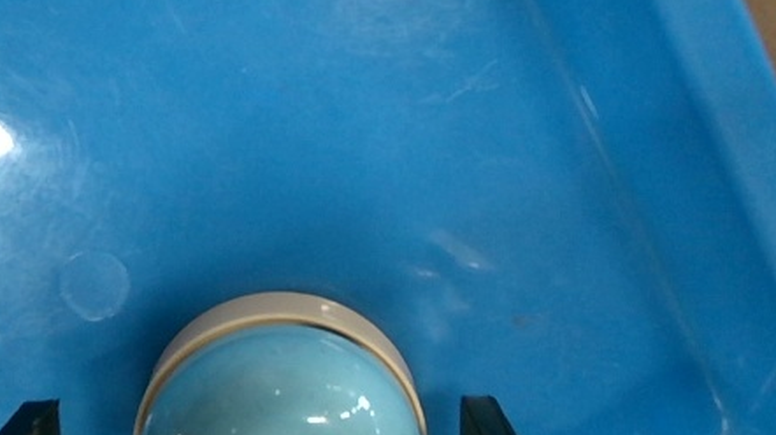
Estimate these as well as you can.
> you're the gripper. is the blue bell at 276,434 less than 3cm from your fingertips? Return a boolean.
False
